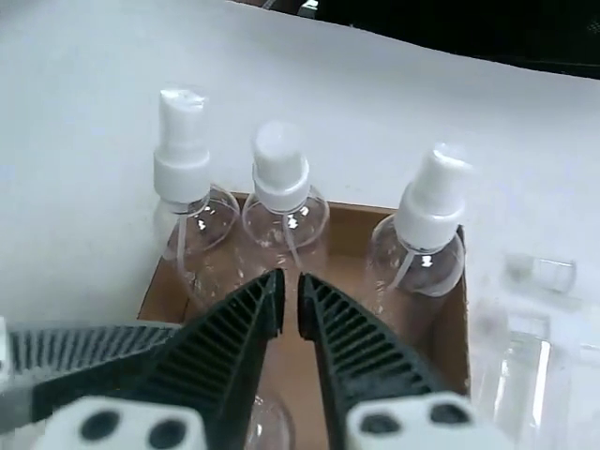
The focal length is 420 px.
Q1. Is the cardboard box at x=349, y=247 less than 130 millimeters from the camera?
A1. no

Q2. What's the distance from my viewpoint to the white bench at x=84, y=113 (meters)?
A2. Estimated at 0.385 meters.

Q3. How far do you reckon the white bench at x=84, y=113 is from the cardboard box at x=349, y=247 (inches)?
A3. Just about 10.8 inches.

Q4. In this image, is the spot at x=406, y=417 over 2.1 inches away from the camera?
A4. yes

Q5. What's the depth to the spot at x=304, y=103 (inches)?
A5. I'd estimate 15.6 inches.

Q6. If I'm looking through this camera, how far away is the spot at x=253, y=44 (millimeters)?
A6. About 445 millimeters.

